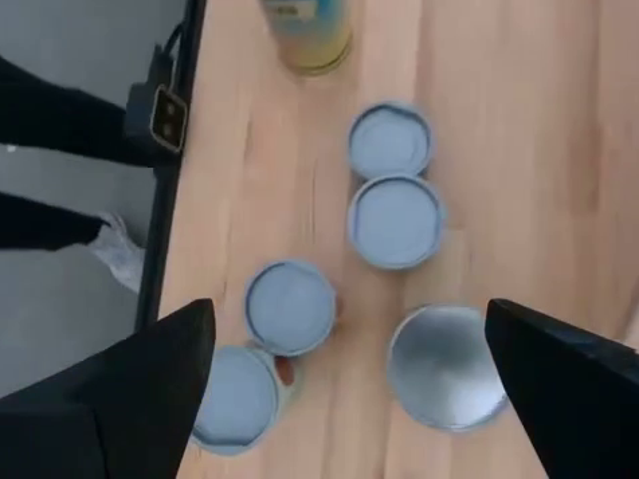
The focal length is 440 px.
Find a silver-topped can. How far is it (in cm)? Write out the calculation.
Pixel: (443, 368)
Opposite edges: (424, 308), (460, 431)
Apparent size = √((460 - 424)² + (431 - 308)²) = 128 px
Actual size ≈ 6.6 cm
Depth = focal length × actual size / apparent size = 440 × 6.6 / 128 = 22.7 cm
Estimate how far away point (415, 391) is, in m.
0.230
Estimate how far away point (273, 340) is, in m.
0.288
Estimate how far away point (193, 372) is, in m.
0.091
